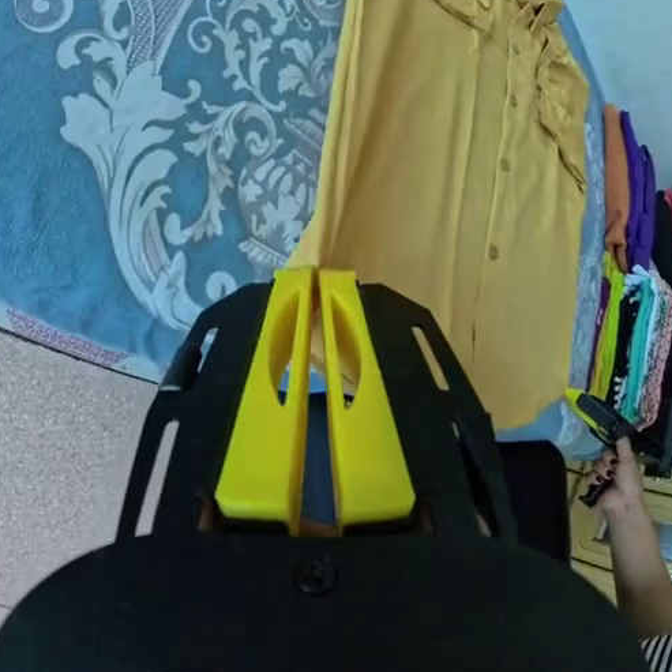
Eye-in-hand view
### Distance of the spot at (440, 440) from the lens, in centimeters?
approximately 7.6 centimeters

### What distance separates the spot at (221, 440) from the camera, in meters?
approximately 0.073 meters

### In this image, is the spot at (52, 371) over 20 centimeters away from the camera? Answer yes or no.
yes

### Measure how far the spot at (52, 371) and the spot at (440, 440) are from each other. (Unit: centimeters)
approximately 68.0 centimeters

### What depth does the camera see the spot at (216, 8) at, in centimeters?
approximately 15.5 centimeters

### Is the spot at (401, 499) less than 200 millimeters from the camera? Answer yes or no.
yes

